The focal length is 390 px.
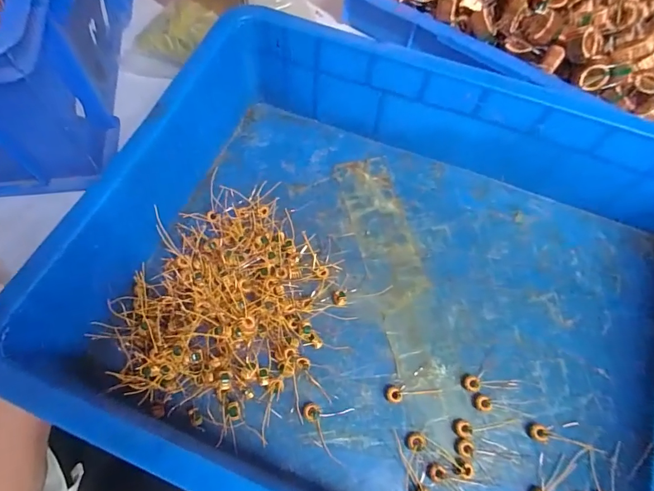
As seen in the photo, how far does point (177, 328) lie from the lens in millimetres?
272

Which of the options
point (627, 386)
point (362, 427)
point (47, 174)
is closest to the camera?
point (362, 427)

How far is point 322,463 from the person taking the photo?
0.26 m

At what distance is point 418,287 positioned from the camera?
12.64 inches

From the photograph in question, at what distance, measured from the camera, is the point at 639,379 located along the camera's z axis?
302 mm

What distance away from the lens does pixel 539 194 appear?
14.52 inches

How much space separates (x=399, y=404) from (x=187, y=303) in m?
0.17

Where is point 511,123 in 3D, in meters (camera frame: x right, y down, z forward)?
(0.142, -0.093, 0.324)

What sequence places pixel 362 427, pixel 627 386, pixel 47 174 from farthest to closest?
pixel 47 174 → pixel 627 386 → pixel 362 427

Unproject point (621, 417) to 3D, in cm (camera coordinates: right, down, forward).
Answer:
(20.9, 12.4, 28.7)

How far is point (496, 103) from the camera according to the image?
31.5 cm

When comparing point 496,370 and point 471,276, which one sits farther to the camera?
point 471,276

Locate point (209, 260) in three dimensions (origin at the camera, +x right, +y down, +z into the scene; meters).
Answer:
(-0.092, 0.013, 0.300)

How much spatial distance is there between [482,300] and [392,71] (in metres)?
0.19

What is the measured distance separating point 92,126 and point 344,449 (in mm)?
334

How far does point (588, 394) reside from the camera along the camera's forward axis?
0.960ft

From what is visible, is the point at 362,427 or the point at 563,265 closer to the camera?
the point at 362,427

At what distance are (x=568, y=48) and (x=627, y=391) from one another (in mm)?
299

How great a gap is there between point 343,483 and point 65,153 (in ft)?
1.08

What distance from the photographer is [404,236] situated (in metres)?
0.34

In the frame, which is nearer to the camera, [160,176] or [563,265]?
[160,176]

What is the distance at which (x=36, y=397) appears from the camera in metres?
0.19

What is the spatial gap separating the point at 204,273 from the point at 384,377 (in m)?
0.16
